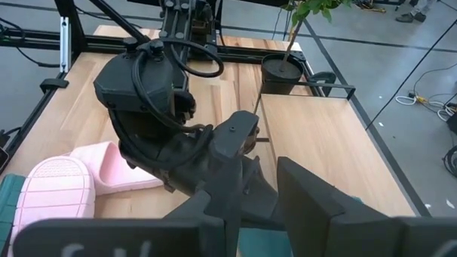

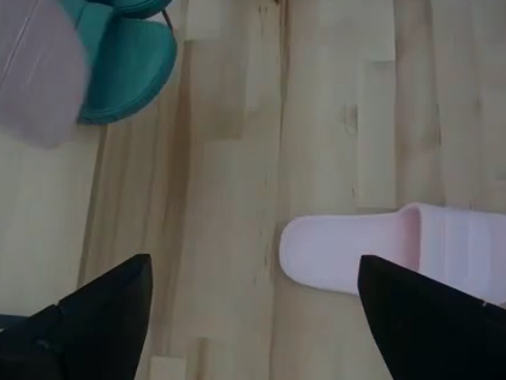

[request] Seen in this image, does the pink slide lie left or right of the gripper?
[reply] Right
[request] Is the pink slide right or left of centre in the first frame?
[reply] Left
